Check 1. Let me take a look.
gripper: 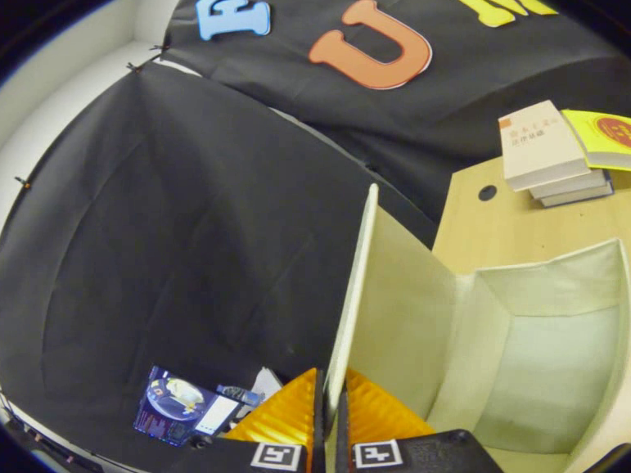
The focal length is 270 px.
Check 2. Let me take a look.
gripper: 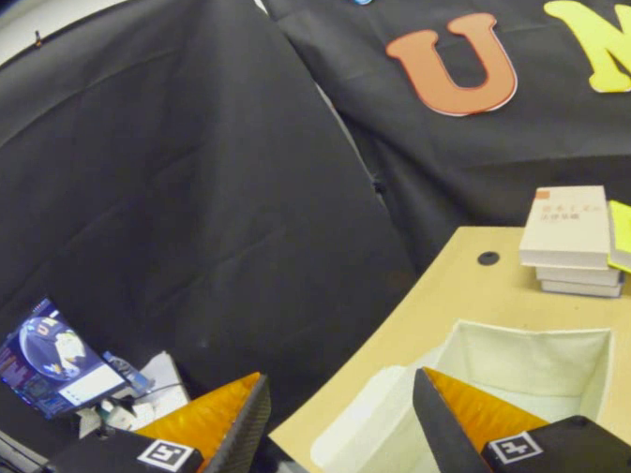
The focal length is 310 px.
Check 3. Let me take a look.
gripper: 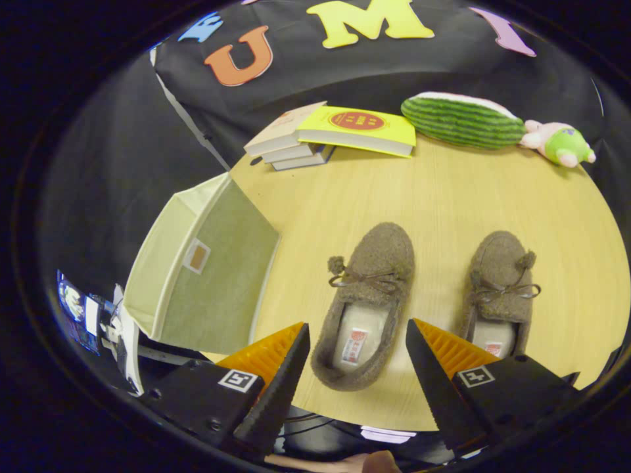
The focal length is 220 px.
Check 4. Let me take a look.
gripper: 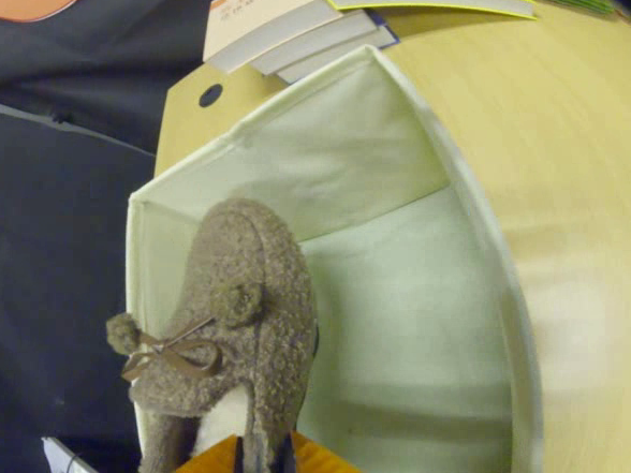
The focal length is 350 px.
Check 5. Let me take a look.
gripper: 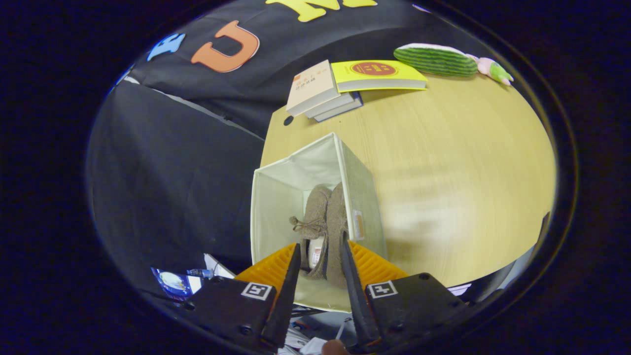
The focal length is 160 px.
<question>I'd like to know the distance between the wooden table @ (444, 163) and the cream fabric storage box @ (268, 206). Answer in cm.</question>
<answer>approximately 39.2 centimetres</answer>
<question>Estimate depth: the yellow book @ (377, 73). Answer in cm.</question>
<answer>approximately 33.6 centimetres</answer>
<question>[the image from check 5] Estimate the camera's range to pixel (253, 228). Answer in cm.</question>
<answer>approximately 27.8 centimetres</answer>
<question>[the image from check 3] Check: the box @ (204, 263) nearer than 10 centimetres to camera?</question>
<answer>no</answer>
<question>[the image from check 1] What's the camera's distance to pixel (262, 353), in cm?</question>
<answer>approximately 90.6 centimetres</answer>
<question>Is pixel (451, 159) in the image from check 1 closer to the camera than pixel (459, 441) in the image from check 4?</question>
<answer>no</answer>
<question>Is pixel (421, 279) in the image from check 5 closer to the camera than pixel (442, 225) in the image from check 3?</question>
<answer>yes</answer>
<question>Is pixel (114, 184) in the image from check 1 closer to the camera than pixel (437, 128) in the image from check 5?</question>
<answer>no</answer>
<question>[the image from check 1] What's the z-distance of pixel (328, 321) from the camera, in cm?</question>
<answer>approximately 96.0 centimetres</answer>
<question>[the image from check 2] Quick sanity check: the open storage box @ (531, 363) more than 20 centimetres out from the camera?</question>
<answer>yes</answer>
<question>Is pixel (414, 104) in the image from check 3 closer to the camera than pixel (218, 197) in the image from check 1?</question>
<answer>yes</answer>
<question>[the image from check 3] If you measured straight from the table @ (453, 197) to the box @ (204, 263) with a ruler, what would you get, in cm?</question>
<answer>approximately 41.6 centimetres</answer>
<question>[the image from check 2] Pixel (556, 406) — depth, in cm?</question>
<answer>approximately 26.1 centimetres</answer>
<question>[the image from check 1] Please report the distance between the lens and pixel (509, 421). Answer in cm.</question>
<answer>approximately 21.3 centimetres</answer>
